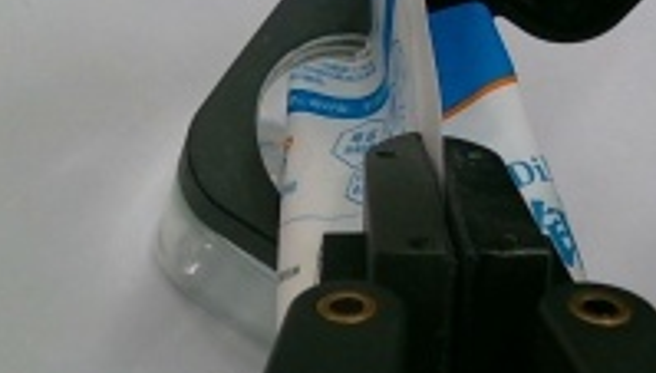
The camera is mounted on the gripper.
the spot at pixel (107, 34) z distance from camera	25.0 centimeters
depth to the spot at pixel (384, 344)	6.9 centimeters
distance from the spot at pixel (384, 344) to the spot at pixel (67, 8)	21.8 centimeters
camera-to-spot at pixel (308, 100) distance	16.2 centimeters
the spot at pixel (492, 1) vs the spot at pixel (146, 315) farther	the spot at pixel (146, 315)
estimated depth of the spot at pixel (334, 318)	7.5 centimeters
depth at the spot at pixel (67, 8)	24.9 centimeters
